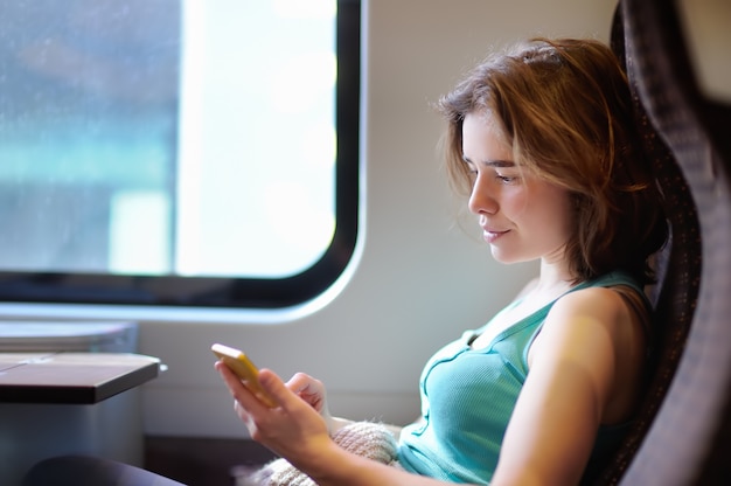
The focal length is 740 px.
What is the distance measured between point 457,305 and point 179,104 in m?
0.81

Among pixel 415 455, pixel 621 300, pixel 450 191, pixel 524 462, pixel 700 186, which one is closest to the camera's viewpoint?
pixel 700 186

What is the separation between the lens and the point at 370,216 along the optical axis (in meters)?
1.53

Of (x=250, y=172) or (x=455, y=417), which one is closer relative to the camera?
(x=455, y=417)

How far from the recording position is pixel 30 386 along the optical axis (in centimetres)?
89

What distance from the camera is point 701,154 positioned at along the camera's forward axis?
1.79 ft

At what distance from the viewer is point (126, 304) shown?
167 centimetres

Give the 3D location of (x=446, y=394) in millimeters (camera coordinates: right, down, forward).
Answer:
(113, 211, 1030)

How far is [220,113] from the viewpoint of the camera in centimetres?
177

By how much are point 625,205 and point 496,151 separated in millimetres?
190

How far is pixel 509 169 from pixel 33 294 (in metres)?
1.18

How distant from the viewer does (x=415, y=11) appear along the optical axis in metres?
1.52

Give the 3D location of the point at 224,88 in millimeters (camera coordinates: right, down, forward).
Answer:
(-335, -368, 1759)

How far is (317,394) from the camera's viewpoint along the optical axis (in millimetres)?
1161

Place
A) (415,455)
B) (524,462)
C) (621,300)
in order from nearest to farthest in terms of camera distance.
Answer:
(524,462) < (621,300) < (415,455)

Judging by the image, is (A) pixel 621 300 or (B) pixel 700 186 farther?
(A) pixel 621 300

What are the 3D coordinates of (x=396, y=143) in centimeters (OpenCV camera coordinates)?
(6, -21, 153)

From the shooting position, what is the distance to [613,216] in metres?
1.01

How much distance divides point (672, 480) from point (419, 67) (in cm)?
113

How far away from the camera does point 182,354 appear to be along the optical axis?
1.57m

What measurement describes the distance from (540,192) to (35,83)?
1.29 metres

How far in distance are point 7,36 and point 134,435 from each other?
1.00m

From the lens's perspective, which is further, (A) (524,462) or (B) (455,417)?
(B) (455,417)
